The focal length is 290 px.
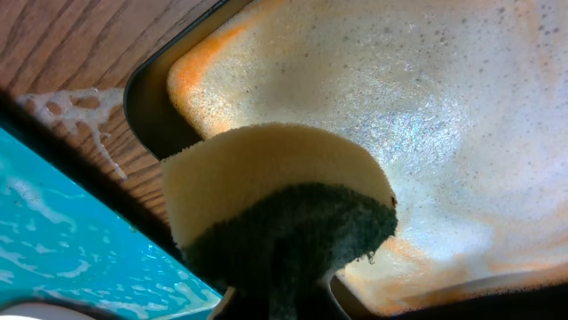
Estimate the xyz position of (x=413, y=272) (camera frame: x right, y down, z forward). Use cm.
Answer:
(9.8, 8.5, 21.3)

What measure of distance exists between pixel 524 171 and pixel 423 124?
0.216 ft

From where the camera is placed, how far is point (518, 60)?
0.12m

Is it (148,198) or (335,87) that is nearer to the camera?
(335,87)

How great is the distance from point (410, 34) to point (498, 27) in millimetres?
33

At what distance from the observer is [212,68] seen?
0.424 feet

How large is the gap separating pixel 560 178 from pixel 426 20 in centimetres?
12.0

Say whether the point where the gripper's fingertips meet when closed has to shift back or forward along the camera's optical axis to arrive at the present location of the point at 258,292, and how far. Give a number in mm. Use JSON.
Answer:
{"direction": "back", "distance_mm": 28}

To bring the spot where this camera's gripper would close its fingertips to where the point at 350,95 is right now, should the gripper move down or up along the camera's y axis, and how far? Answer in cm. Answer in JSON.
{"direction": "up", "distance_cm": 6.4}

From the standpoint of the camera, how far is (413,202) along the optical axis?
0.564 ft

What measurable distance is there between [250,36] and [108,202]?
15.9 cm

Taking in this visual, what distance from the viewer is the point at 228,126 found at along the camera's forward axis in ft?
0.48

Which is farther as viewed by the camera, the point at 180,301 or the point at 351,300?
the point at 180,301

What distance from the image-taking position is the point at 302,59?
125 mm

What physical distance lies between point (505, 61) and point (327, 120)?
0.255ft

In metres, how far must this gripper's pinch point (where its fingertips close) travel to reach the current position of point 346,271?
0.14

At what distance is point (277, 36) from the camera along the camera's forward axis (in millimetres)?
120

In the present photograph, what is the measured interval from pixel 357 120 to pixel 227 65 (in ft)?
0.22

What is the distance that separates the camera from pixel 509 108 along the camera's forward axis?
0.433ft

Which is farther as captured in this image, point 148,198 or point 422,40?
point 148,198

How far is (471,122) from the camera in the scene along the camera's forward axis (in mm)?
138

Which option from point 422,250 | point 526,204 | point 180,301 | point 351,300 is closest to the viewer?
point 526,204

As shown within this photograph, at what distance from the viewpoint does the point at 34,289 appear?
284 millimetres

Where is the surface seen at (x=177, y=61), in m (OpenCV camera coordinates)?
(-0.046, -0.042, 0.126)

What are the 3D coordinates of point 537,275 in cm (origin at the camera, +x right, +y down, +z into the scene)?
(18.0, 8.2, 20.1)

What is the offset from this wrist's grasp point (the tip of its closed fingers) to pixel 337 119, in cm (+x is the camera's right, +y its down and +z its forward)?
(2.8, -5.4, 4.7)

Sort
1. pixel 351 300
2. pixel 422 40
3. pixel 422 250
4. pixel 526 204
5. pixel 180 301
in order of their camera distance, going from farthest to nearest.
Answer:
pixel 180 301 → pixel 351 300 → pixel 422 250 → pixel 526 204 → pixel 422 40
